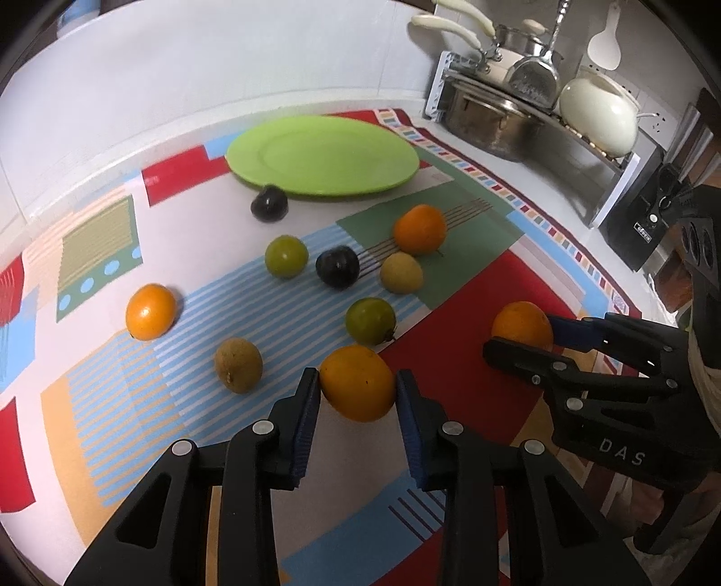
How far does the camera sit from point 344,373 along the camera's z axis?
0.107 meters

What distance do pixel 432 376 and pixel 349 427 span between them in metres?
0.057

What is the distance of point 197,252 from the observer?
0.606 feet

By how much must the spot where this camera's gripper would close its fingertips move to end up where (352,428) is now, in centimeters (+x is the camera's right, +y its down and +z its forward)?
(-0.2, 2.8, 0.2)

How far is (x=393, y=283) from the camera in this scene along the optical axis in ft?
0.570

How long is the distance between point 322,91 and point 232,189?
0.783 ft

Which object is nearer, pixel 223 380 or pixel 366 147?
pixel 223 380

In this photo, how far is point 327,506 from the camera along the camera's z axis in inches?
4.21

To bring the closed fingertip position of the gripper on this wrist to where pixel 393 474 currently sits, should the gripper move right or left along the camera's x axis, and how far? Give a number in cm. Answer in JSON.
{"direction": "right", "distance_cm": 1.8}

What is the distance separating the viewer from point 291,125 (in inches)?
12.08

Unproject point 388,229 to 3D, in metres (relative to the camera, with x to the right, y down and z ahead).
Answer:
(0.026, -0.064, 0.225)

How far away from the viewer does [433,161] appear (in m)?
0.331

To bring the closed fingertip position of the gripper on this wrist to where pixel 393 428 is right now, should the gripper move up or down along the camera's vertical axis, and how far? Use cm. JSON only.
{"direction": "down", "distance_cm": 2.9}

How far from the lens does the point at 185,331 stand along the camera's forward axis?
0.148 m

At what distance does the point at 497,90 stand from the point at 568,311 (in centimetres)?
38.7

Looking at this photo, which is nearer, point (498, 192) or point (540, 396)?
point (540, 396)

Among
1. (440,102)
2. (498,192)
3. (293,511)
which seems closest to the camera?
(293,511)

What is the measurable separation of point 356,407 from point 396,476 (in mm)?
52

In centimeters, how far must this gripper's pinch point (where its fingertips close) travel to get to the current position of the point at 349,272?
6.9

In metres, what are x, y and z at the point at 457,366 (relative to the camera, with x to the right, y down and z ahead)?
(0.062, 0.038, 0.161)

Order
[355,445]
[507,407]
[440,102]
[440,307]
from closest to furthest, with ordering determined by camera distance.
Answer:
[355,445] → [507,407] → [440,307] → [440,102]

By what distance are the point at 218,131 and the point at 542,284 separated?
0.405 meters

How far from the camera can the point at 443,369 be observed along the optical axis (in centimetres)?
15.8

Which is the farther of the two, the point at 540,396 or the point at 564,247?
the point at 564,247

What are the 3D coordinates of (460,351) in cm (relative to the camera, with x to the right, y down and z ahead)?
(6.6, 2.9, 16.8)

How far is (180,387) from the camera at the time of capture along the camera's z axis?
5.05 inches

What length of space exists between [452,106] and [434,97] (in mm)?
43
